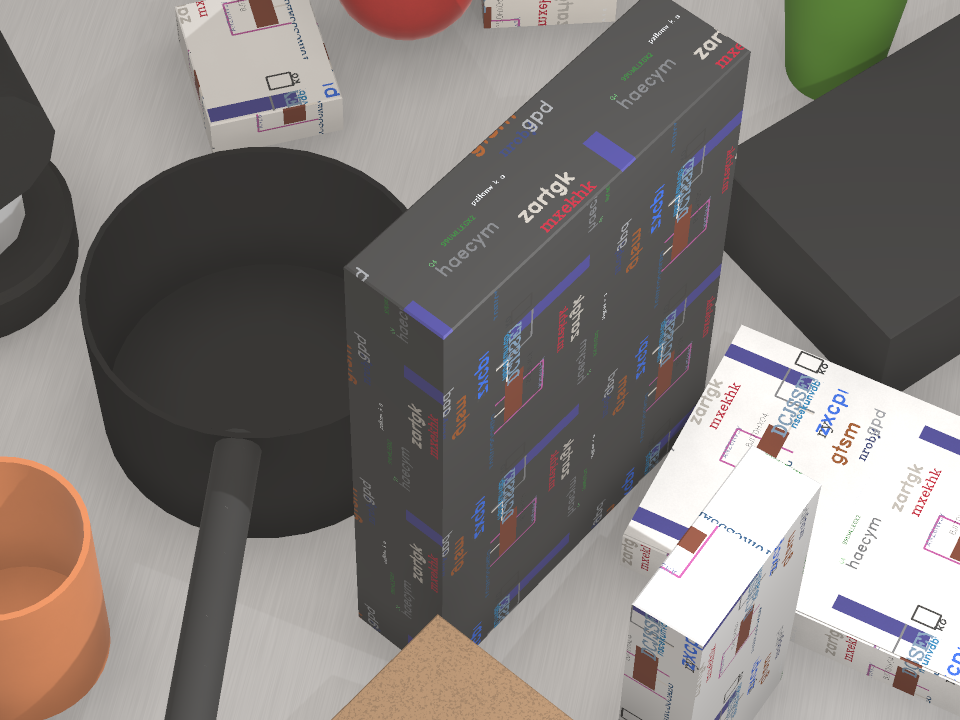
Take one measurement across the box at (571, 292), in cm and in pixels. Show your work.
Actual size ≈ 24.6 cm
Edges: (354, 513), (740, 122)
Apparent size = √((740 − 354)² + (513 − 122)²) = 549 px
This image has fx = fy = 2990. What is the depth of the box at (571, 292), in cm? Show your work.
Depth = focal length × actual size / apparent size = 2990 × 24.6 / 549 = 134.0 cm
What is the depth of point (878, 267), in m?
1.472
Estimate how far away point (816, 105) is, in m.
1.529
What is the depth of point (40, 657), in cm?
135.2
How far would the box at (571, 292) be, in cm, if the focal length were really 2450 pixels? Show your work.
Depth = focal length × actual size / apparent size = 2450 × 24.6 / 549 = 109.8 cm
